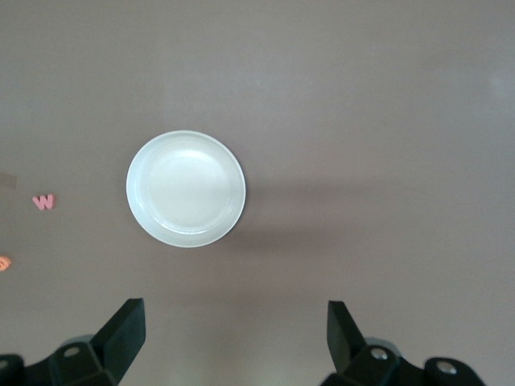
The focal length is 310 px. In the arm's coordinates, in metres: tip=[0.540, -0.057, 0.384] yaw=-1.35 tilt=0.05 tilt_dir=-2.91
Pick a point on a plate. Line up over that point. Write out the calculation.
Plate: pixel (185, 178)
Going straight down, the gripper lands at: (251, 191)
Error right in the picture ≈ -0.112 m
Error up in the picture ≈ 0.023 m
Picture right, in the arm's axes = (cos(yaw), sin(yaw)) = (cos(-1.35), sin(-1.35)) = (0.219, -0.976)
Picture up, in the arm's axes = (-sin(yaw), cos(yaw)) = (0.976, 0.219)
Move = error right · picture right + error up · picture up = -0.112 · (0.219, -0.976) + 0.023 · (0.976, 0.219) = (-0.002, 0.114) m
Goal = tip + move = (0.540, -0.057) + (-0.002, 0.114) = (0.538, 0.057) m
Distance to move = √((-0.002)² + 0.114²) = 0.114 m
Lined up to begin with (within 0.02 m)? 0.114 ≥ 0.02, so no
